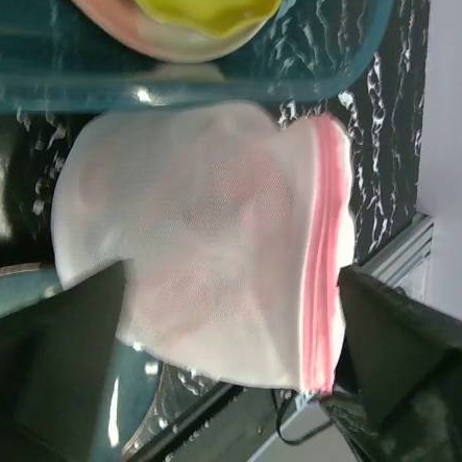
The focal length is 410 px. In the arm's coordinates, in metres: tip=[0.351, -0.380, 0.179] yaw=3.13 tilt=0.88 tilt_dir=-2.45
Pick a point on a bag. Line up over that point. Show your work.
Bag: at (197, 243)
Going straight down, the gripper lands at: (136, 217)
Offset right in the image ≈ 0.014 m
Offset up in the image ≈ -0.008 m
Image right, in the arm's axes = (cos(yaw), sin(yaw)) = (cos(3.13), sin(3.13)) = (-1.000, 0.012)
Image up, in the arm's axes = (-sin(yaw), cos(yaw)) = (-0.012, -1.000)
Move = offset right × image right + offset up × image up = 0.014 × (-1.000, 0.012) + (-0.008) × (-0.012, -1.000) = (-0.014, 0.008) m
Target = tip + move = (0.351, -0.380) + (-0.014, 0.008) = (0.337, -0.372) m
Distance to move = √((-0.014)² + 0.008²) = 0.016 m
Lined up already (within 0.02 m)? 0.016 < 0.02, so yes
